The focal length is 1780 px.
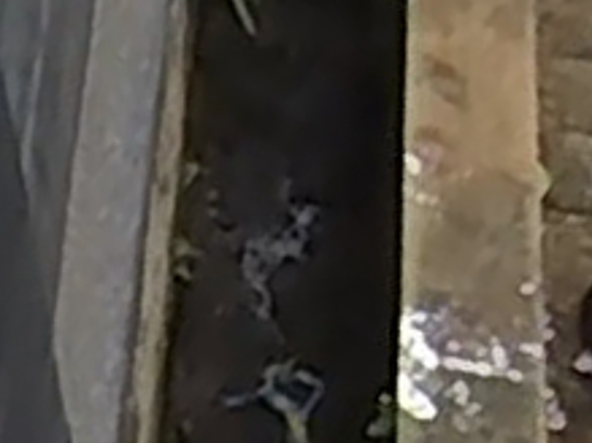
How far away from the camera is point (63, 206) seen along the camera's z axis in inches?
67.94

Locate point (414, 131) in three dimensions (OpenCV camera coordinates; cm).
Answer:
(12.0, -9.3, 184.8)

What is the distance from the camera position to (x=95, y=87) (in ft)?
6.021

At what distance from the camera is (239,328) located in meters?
2.375

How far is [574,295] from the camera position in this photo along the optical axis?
1.952 m

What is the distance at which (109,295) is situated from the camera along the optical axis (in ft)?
5.854

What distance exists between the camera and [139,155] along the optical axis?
1.858 meters

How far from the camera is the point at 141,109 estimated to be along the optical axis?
1910mm

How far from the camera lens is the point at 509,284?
175.9cm

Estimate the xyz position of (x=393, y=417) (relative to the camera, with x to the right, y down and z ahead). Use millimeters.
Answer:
(89, 182, 1668)

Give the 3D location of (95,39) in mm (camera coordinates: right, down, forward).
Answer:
(-213, -195, 1891)

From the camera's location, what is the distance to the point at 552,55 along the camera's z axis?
84.05 inches
